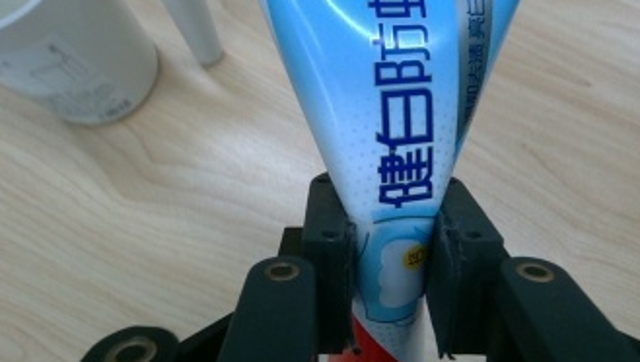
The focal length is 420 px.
the surface at (423,168) vs the surface at (230,61) farther: the surface at (230,61)
the surface at (557,34) depth estimate: 26.2 centimeters
the surface at (557,34) → the toothpaste tube at (391,90) length: 25.1 centimeters
depth offset the surface at (185,45) relative to the toothpaste tube at (391,90): 19.4 centimeters
